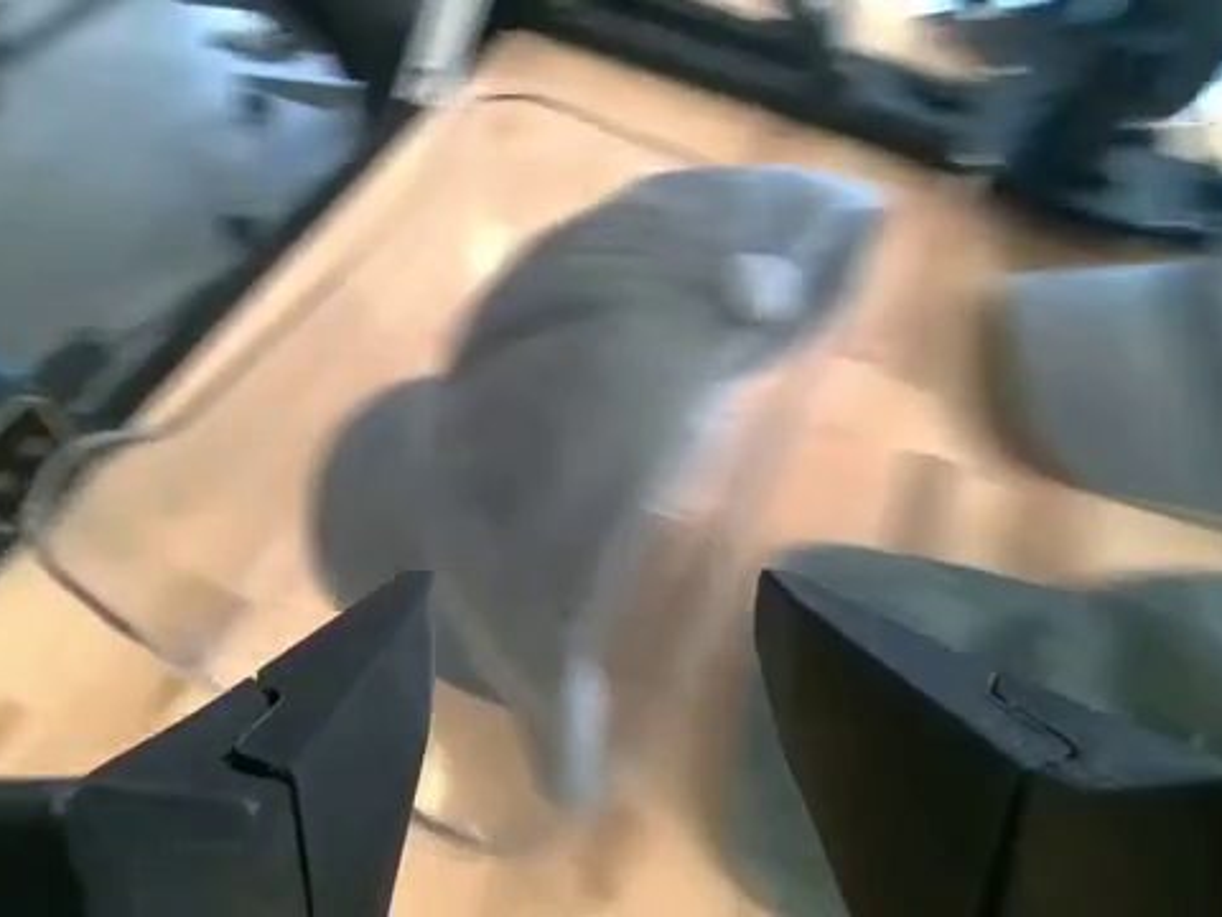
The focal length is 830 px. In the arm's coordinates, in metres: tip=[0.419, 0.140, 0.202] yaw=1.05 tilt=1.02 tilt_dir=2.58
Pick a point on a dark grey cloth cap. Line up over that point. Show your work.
Dark grey cloth cap: pixel (1164, 357)
Going straight down, the gripper lands at: (517, 890)
Error right in the image ≈ 0.292 m
Error up in the image ≈ 0.217 m
Image right, in the arm's axes = (cos(yaw), sin(yaw)) = (cos(1.05), sin(1.05)) = (0.498, 0.867)
Image up, in the arm's axes = (-sin(yaw), cos(yaw)) = (-0.867, 0.498)
Move = error right × image right + error up × image up = 0.292 × (0.498, 0.867) + 0.217 × (-0.867, 0.498) = (-0.043, 0.361) m
Target = tip + move = (0.419, 0.140) + (-0.043, 0.361) = (0.376, 0.501) m
Length of the move = √((-0.043)² + 0.361²) = 0.364 m
Lined up before moving (within 0.02 m)? 0.364 ≥ 0.02, so no
